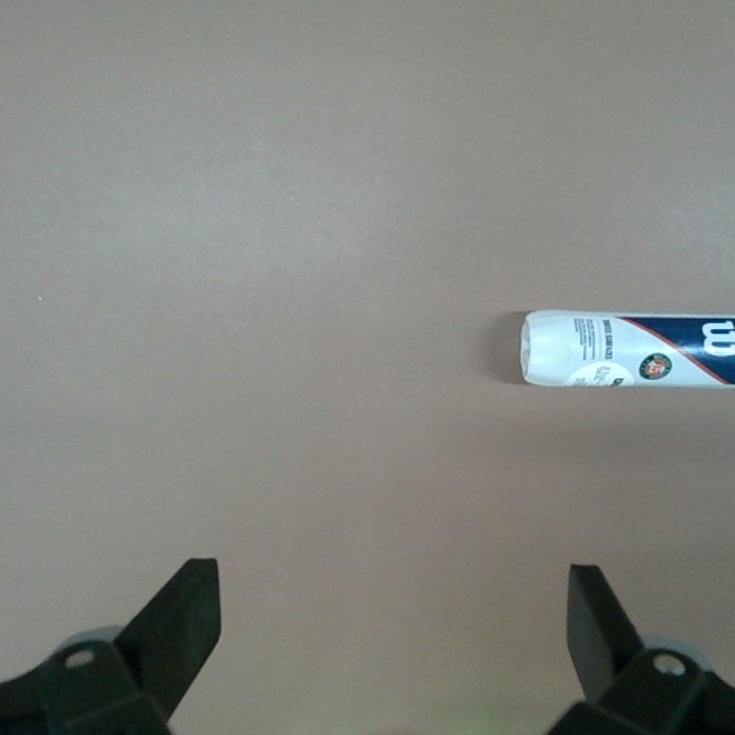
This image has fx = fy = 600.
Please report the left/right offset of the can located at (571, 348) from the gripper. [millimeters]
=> Probably 139 millimeters to the right.
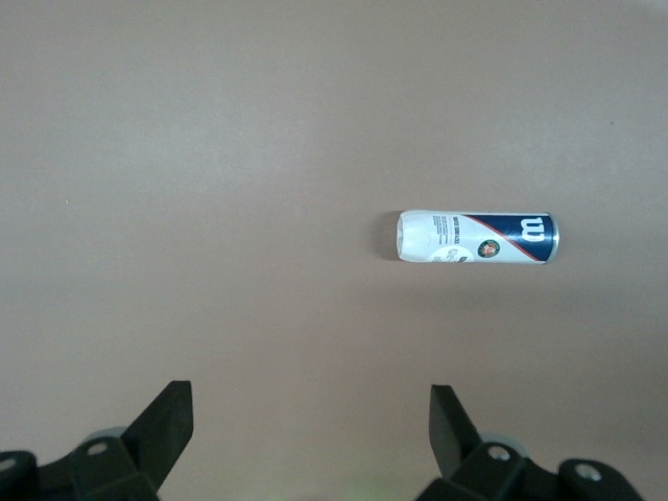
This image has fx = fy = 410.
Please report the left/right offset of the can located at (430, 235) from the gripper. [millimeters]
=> Probably 136 millimeters to the right.
